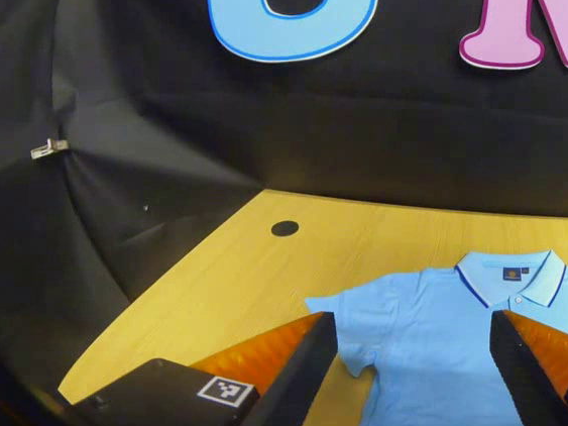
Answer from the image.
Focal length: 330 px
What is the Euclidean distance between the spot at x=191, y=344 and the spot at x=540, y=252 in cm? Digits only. 54.2
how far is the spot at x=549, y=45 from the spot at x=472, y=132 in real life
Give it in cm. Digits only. 19.3
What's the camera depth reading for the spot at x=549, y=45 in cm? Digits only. 25.5
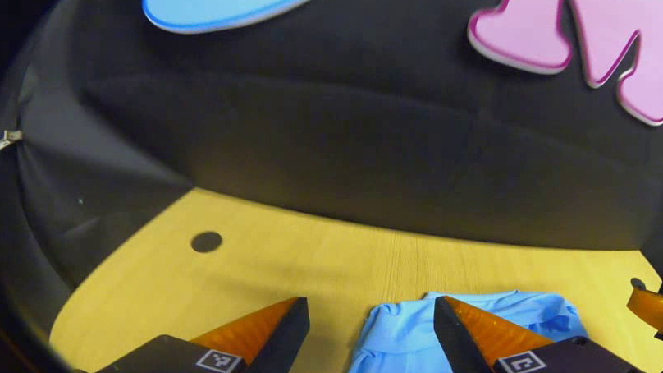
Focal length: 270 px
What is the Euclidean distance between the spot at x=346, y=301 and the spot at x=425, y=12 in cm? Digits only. 36.7
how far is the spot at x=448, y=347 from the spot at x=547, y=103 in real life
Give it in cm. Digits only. 27.8
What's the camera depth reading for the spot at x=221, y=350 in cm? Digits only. 7.9
